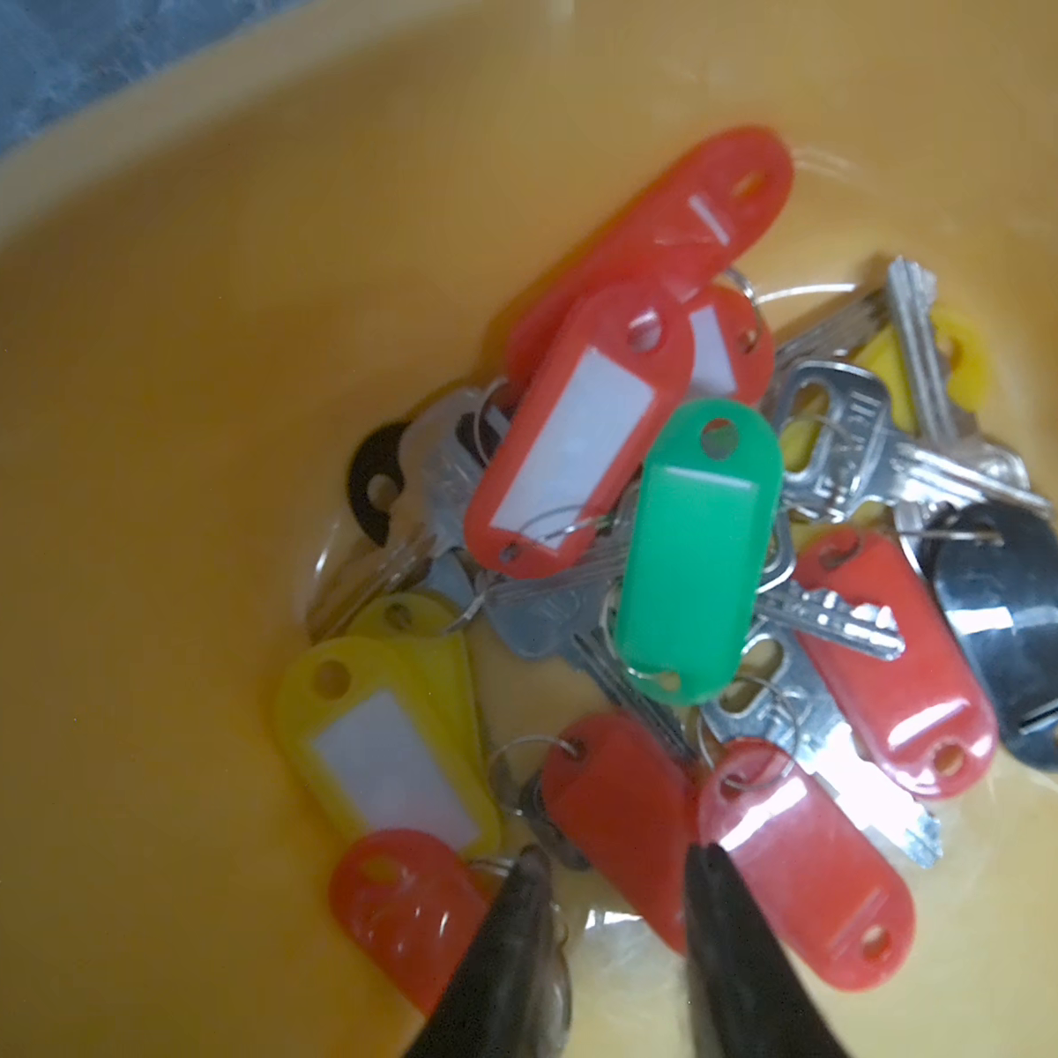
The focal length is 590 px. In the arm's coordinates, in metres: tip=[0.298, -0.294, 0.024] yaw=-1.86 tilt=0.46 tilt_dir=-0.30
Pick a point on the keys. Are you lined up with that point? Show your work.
Keys: at (839, 440)
Where the gripper would land: (618, 847)
Error right in the image ≈ 0.038 m
Error up in the image ≈ 0.065 m
Image right, in the arm's axes = (cos(yaw), sin(yaw)) = (cos(-1.86), sin(-1.86)) = (-0.285, -0.958)
Image up, in the arm's axes = (-sin(yaw), cos(yaw)) = (0.958, -0.285)
Move = error right * image right + error up * image up = 0.038 * (-0.285, -0.958) + 0.065 * (0.958, -0.285) = (0.051, -0.055) m
Goal = tip + move = (0.298, -0.294) + (0.051, -0.055) = (0.349, -0.349) m
Distance to move = sqrt(0.051^2 + (-0.055)^2) = 0.075 m
Lined up (within 0.02 m)? 0.075 >= 0.02, so no
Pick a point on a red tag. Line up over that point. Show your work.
Red tag: at (615, 798)
Where the gripper would land: (618, 847)
Error right in the image ≈ 0.000 m
Error up in the image ≈ 0.007 m
Image right, in the arm's axes = (cos(yaw), sin(yaw)) = (cos(-1.86), sin(-1.86)) = (-0.285, -0.958)
Image up, in the arm's axes = (-sin(yaw), cos(yaw)) = (0.958, -0.285)
Move = error right * image right + error up * image up = 0.000 * (-0.285, -0.958) + 0.007 * (0.958, -0.285) = (0.007, -0.002) m
Goal = tip + move = (0.298, -0.294) + (0.007, -0.002) = (0.305, -0.296) m
Distance to move = sqrt(0.007^2 + (-0.002)^2) = 0.007 m
Lined up already (within 0.02 m)? 0.007 < 0.02, so yes
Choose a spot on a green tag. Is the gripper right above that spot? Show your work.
Green tag: at (693, 548)
Where the gripper would land: (618, 847)
Error right in the image ≈ 0.013 m
Error up in the image ≈ 0.048 m
Image right, in the arm's axes = (cos(yaw), sin(yaw)) = (cos(-1.86), sin(-1.86)) = (-0.285, -0.958)
Image up, in the arm's axes = (-sin(yaw), cos(yaw)) = (0.958, -0.285)
Move = error right * image right + error up * image up = 0.013 * (-0.285, -0.958) + 0.048 * (0.958, -0.285) = (0.042, -0.026) m
Goal = tip + move = (0.298, -0.294) + (0.042, -0.026) = (0.340, -0.320) m
Distance to move = sqrt(0.042^2 + (-0.026)^2) = 0.049 m
Lined up (within 0.02 m)? 0.049 >= 0.02, so no
